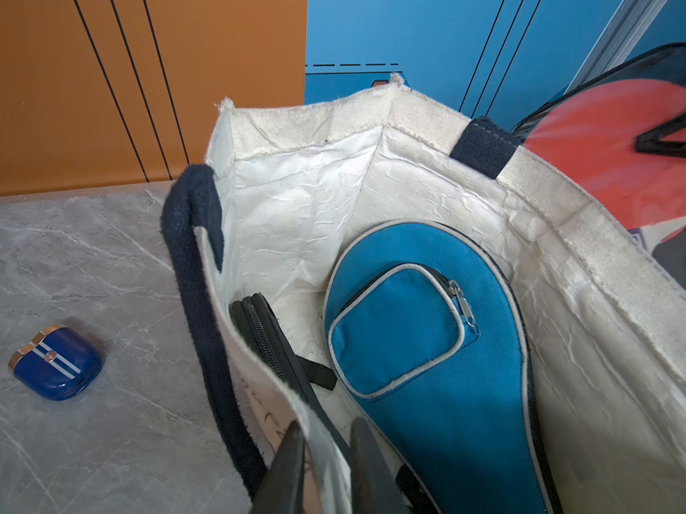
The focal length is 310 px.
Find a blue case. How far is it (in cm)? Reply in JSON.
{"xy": [59, 363], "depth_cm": 29.7}
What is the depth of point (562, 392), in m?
0.198
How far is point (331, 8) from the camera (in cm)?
43.1
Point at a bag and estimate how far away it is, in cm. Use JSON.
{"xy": [658, 399], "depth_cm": 14.5}
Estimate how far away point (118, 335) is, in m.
0.352
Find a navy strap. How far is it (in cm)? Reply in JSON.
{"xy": [193, 209], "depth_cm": 13.0}
